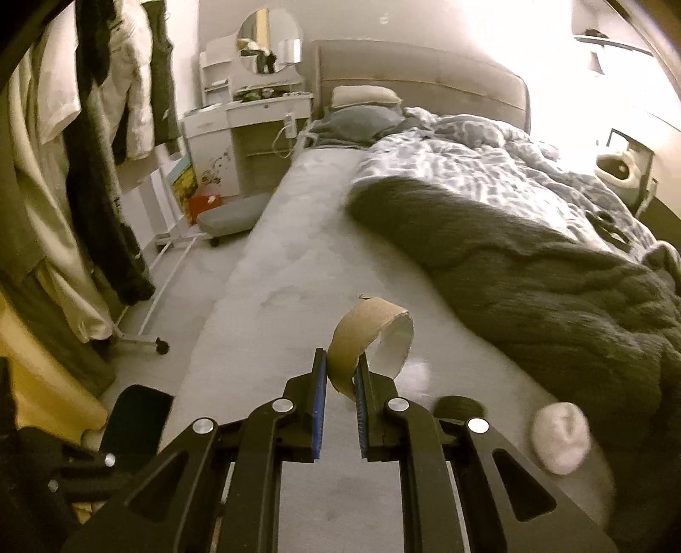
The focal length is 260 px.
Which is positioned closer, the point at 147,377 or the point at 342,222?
the point at 342,222

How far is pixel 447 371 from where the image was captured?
0.220 m

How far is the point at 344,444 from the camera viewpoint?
0.176 meters

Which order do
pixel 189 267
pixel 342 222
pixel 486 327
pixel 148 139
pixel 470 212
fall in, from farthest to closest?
pixel 189 267 → pixel 148 139 → pixel 342 222 → pixel 470 212 → pixel 486 327

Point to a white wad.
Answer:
(561, 438)

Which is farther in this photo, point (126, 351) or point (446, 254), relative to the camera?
point (126, 351)

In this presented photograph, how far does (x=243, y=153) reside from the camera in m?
1.424

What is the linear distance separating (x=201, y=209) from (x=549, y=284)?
161.9 centimetres

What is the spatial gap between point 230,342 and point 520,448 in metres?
0.302

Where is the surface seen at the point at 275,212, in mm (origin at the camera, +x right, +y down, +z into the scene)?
(-126, -142, 488)

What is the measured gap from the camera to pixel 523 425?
16.6cm

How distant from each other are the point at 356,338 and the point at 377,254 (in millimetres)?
265

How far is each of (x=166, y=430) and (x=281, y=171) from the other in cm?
164.6

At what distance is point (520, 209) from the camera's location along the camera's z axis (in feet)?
1.516

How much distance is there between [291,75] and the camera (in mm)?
1217

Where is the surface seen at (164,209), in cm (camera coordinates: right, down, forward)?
(-91.6, -39.9, 110.3)

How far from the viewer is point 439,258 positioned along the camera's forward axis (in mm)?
283

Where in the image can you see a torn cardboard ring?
[362,335]

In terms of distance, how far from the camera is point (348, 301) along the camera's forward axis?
0.972 ft
